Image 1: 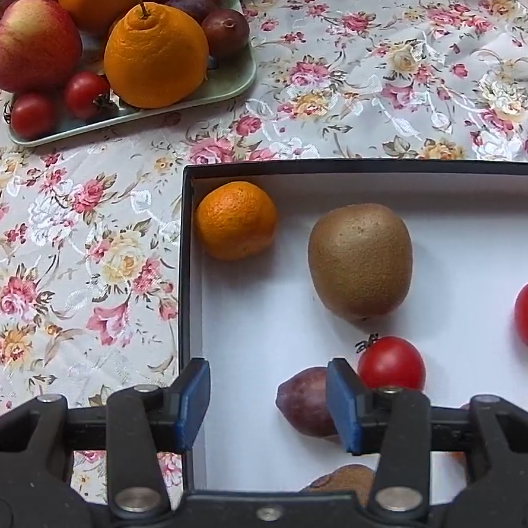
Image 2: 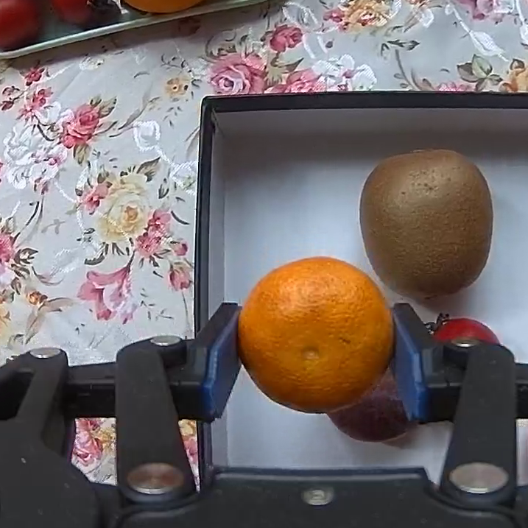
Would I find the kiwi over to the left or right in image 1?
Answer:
right
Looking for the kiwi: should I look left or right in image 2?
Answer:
right
